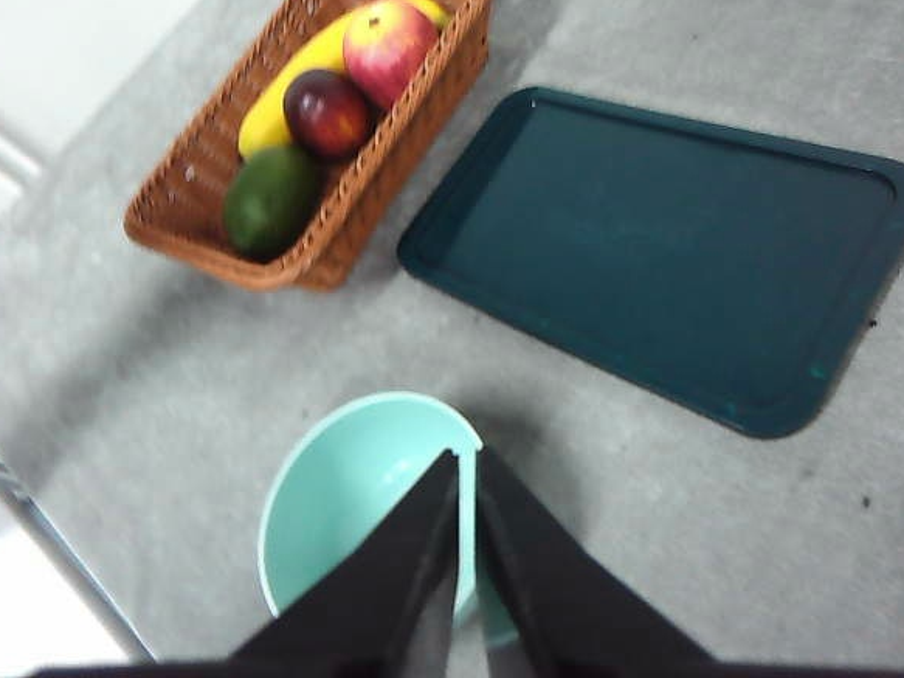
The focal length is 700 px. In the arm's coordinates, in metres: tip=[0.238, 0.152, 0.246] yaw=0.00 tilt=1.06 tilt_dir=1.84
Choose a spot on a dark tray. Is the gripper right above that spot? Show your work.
Dark tray: pixel (669, 259)
Going straight down, the gripper lands at: (688, 667)
Offset right in the picture ≈ 0.026 m (as if seen from straight overhead; perspective puts the point's pixel left of the landing spot)
Offset up in the picture ≈ 0.196 m
Picture right, in the arm's axes = (cos(yaw), sin(yaw)) = (cos(0.00), sin(0.00)) = (1.000, 0.000)
Picture up, in the arm's axes = (-sin(yaw), cos(yaw)) = (0.000, 1.000)
Move = offset right × picture right + offset up × picture up = 0.026 × (1.000, 0.000) + 0.196 × (0.000, 1.000) = (0.026, 0.196) m
New position = tip + move = (0.238, 0.152) + (0.026, 0.196) = (0.264, 0.348) m
Distance to move = √(0.026² + 0.196²) = 0.198 m
Lined up (within 0.02 m)? 0.198 ≥ 0.02, so no
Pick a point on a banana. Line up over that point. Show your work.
Banana: pixel (267, 117)
Going straight down, the gripper lands at: (688, 667)
Offset right in the picture ≈ -0.226 m
Offset up in the picture ≈ 0.363 m
Picture right, in the arm's axes = (cos(yaw), sin(yaw)) = (cos(0.00), sin(0.00)) = (1.000, 0.000)
Picture up, in the arm's axes = (-sin(yaw), cos(yaw)) = (0.000, 1.000)
Move = offset right × picture right + offset up × picture up = -0.226 × (1.000, 0.000) + 0.363 × (0.000, 1.000) = (-0.226, 0.363) m
New position = tip + move = (0.238, 0.152) + (-0.226, 0.363) = (0.012, 0.515) m
Distance to move = √((-0.226)² + 0.363²) = 0.428 m
Lined up before moving (within 0.02 m)? 0.428 ≥ 0.02, so no
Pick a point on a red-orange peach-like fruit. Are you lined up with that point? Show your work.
Red-orange peach-like fruit: pixel (388, 50)
Going straight down, the gripper lands at: (688, 667)
Offset right in the picture ≈ -0.117 m
Offset up in the picture ≈ 0.362 m
Picture right, in the arm's axes = (cos(yaw), sin(yaw)) = (cos(0.00), sin(0.00)) = (1.000, 0.000)
Picture up, in the arm's axes = (-sin(yaw), cos(yaw)) = (0.000, 1.000)
Move = offset right × picture right + offset up × picture up = -0.117 × (1.000, 0.000) + 0.362 × (0.000, 1.000) = (-0.117, 0.362) m
New position = tip + move = (0.238, 0.152) + (-0.117, 0.362) = (0.121, 0.514) m
Distance to move = √((-0.117)² + 0.362²) = 0.380 m
Lined up (within 0.02 m)? 0.380 ≥ 0.02, so no
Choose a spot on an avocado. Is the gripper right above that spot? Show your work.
Avocado: pixel (272, 199)
Going straight down, the gripper lands at: (688, 667)
Offset right in the picture ≈ -0.209 m
Offset up in the picture ≈ 0.278 m
Picture right, in the arm's axes = (cos(yaw), sin(yaw)) = (cos(0.00), sin(0.00)) = (1.000, 0.000)
Picture up, in the arm's axes = (-sin(yaw), cos(yaw)) = (0.000, 1.000)
Move = offset right × picture right + offset up × picture up = -0.209 × (1.000, 0.000) + 0.278 × (0.000, 1.000) = (-0.209, 0.278) m
New position = tip + move = (0.238, 0.152) + (-0.209, 0.278) = (0.029, 0.430) m
Distance to move = √((-0.209)² + 0.278²) = 0.348 m
Lined up (within 0.02 m)? 0.348 ≥ 0.02, so no
